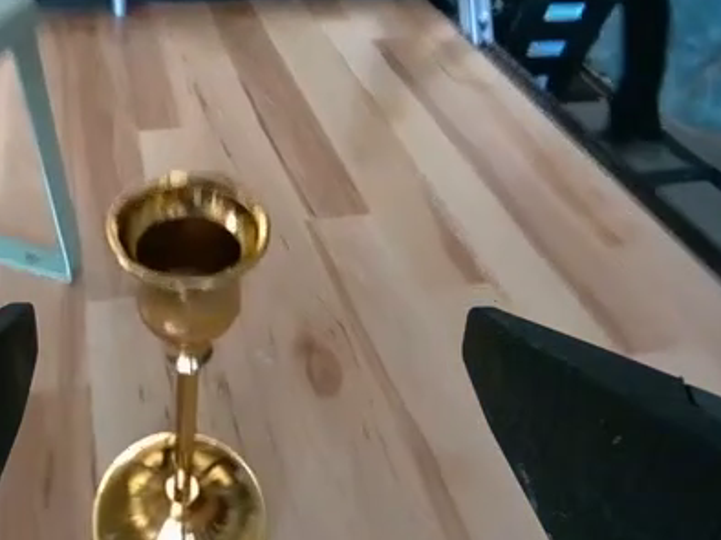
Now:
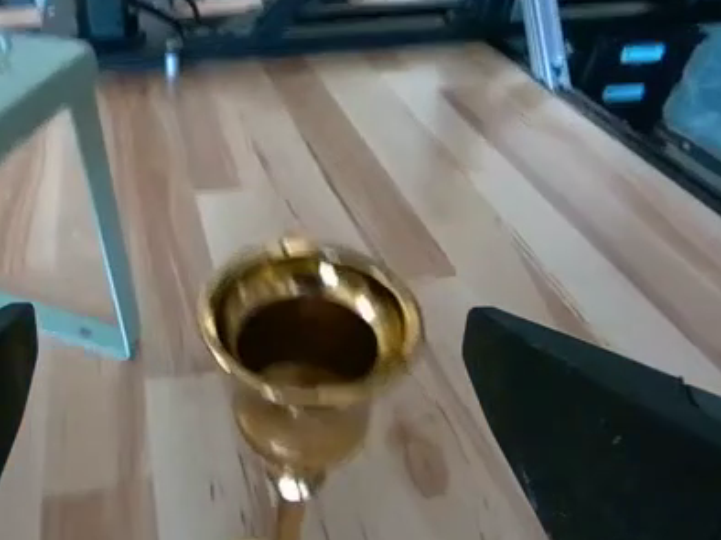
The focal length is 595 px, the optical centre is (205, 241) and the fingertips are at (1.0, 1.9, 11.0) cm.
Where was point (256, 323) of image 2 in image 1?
[153, 237]
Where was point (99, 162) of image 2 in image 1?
[41, 100]
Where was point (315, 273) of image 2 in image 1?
[193, 199]
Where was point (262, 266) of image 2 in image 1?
[155, 194]
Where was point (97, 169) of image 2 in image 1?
[39, 107]
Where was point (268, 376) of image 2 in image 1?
[164, 273]
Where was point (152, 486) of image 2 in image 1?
[90, 394]
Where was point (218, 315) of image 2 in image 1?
[122, 229]
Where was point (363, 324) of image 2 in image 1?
[229, 235]
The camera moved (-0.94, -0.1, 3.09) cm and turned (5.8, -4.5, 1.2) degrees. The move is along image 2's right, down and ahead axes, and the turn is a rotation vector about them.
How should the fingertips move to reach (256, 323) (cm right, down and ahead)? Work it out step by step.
In image 1: (153, 237)
Lens distortion: small
Without the rotation = (153, 237) rotated by (-5.8, 4.5, -1.2) degrees = (200, 298)
Disparity in x = 200 − 256 = -56 px
Pixels from centre = 200 − 205 = -5 px
Depth = (focal length × move right − pixels from centre × move ahead) / disparity = (595 × (-0.94) − (-5) × 3.09) / (-56) = (-559.3 − (-15.45)) / (-56) = -543.85 / (-56) = 9.7 cm
Right of the camera = (x − centre x) × depth / focal length = (256 − 205) × 9.7 / 595 = 0.8 cm
Down from the camera = (y − centre y) × depth / focal length = (323 − 241) × 9.7 / 595 = 1.3 cm
From the fingertips = (right, down, depth) − fingertips = (0.8, 1.3, 9.7) − (1.0, 1.9, 11.0) = (-0.2, -0.6, -1.3) cm
Would closing now pinch that exact spot? yes
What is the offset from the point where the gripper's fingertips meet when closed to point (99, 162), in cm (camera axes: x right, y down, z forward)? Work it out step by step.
In image 1: (41, 100)
Lens distortion: small
Without the rotation = (41, 100) rotated by (-5.8, 4.5, -1.2) degrees = (91, 167)
Disparity in x = 91 − 99 = -8 px, too small to triangulate
Depth ≈ 21.5 cm
Right of the camera = (x − centre x) × depth / focal length = (99 − 205) × 21.5 / 595 = -3.8 cm
Down from the camera = (y − centre y) × depth / focal length = (162 − 241) × 21.5 / 595 = -2.9 cm
From the fingertips = (right, down, depth) − fingertips = (-3.8, -2.9, 21.5) − (1.0, 1.9, 11.0) = (-4.8, -4.8, 10.5) cm
Would closing now pinch that exact spot? no
